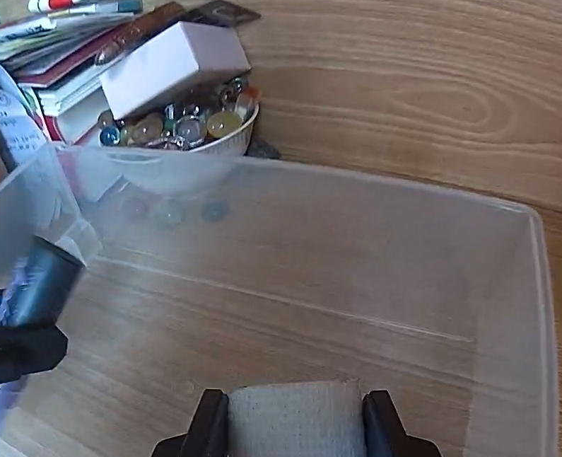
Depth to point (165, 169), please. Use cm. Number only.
21.6

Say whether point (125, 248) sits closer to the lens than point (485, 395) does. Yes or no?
no

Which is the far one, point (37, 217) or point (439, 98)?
point (439, 98)

